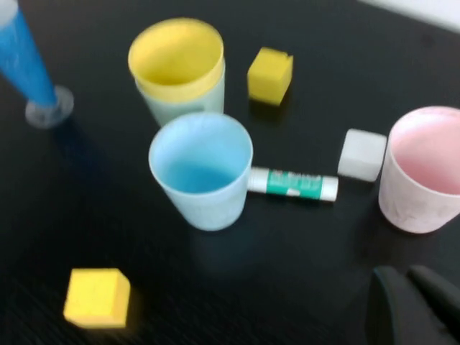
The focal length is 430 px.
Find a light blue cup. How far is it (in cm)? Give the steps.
Pixel: (200, 154)
Opposite edges: (189, 222), (207, 112)
Size in pixels = √((207 − 189)² + (222 − 112)²) = 111 px
True size ≈ 9.6 cm
Distance from the camera = focal length × true size ÷ size in pixels = 430 × 9.6 ÷ 111 = 37.2 cm
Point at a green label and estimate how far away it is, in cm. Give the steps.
Pixel: (284, 183)
Opposite edges: (268, 181), (321, 188)
Size in pixels = √((321 − 268)² + (188 − 181)²) = 53 px
True size ≈ 4.7 cm
Distance from the camera = focal length × true size ÷ size in pixels = 430 × 4.7 ÷ 53 = 38.1 cm
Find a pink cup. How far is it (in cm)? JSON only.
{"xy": [419, 195], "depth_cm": 31.2}
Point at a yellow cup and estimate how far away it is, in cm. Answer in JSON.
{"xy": [176, 57], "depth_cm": 40.8}
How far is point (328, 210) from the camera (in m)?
0.382
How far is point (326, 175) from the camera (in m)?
0.407
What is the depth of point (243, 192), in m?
0.349
